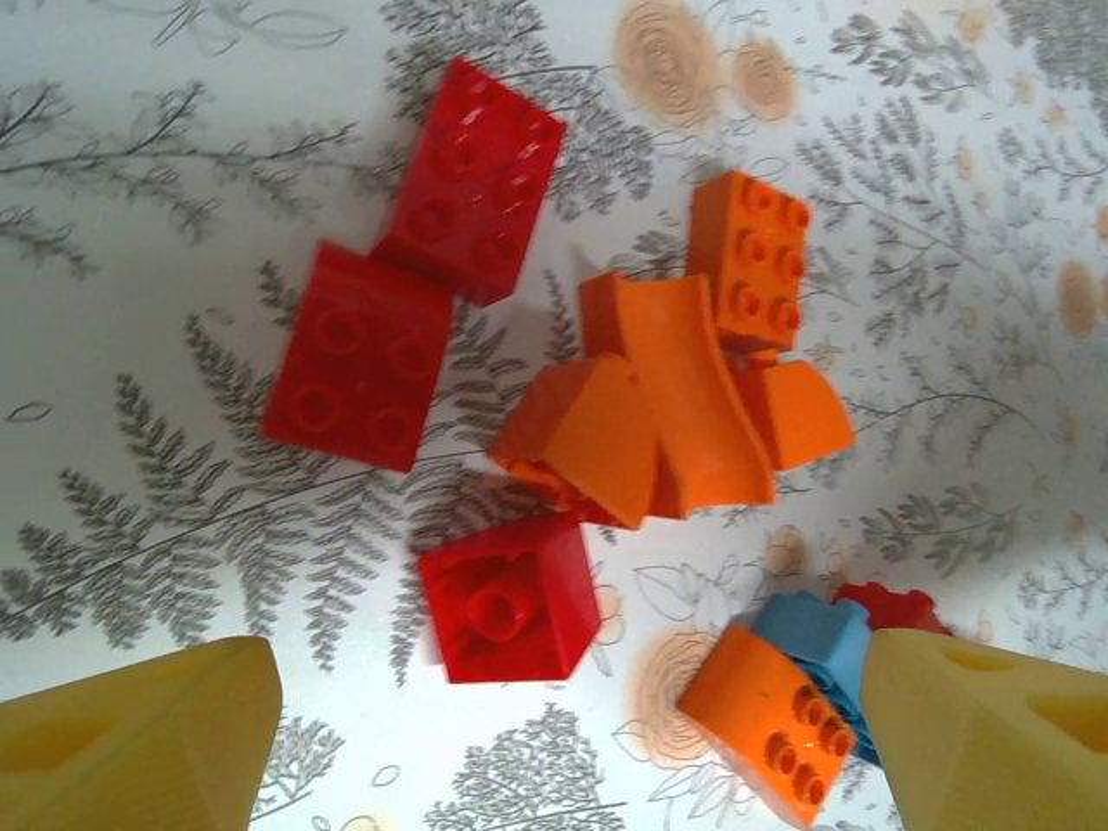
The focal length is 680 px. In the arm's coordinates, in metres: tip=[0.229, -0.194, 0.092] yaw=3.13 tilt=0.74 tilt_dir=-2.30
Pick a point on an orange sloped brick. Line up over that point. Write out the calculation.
Orange sloped brick: pixel (771, 726)
Spot straight below the gripper: (401, 584)
Error right in the picture ≈ 0.103 m
Error up in the picture ≈ -0.049 m
Picture right, in the arm's axes = (cos(yaw), sin(yaw)) = (cos(3.13), sin(3.13)) = (-1.000, 0.012)
Picture up, in the arm's axes = (-sin(yaw), cos(yaw)) = (-0.012, -1.000)
Move = error right × picture right + error up × picture up = 0.103 × (-1.000, 0.012) + (-0.049) × (-0.012, -1.000) = (-0.102, 0.050) m
Target = tip + move = (0.229, -0.194) + (-0.102, 0.050) = (0.127, -0.144) m
Length of the move = √((-0.102)² + 0.050²) = 0.114 m
Lined up to begin with (within 0.02 m)? 0.114 ≥ 0.02, so no
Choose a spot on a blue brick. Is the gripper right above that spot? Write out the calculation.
Blue brick: pixel (824, 636)
Spot straight below the gripper: (401, 584)
Error right in the picture ≈ 0.116 m
Error up in the picture ≈ -0.024 m
Picture right, in the arm's axes = (cos(yaw), sin(yaw)) = (cos(3.13), sin(3.13)) = (-1.000, 0.012)
Picture up, in the arm's axes = (-sin(yaw), cos(yaw)) = (-0.012, -1.000)
Move = error right × picture right + error up × picture up = 0.116 × (-1.000, 0.012) + (-0.024) × (-0.012, -1.000) = (-0.116, 0.025) m
Target = tip + move = (0.229, -0.194) + (-0.116, 0.025) = (0.113, -0.169) m
Length of the move = √((-0.116)² + 0.025²) = 0.119 m
Lined up (within 0.02 m)? 0.119 ≥ 0.02, so no
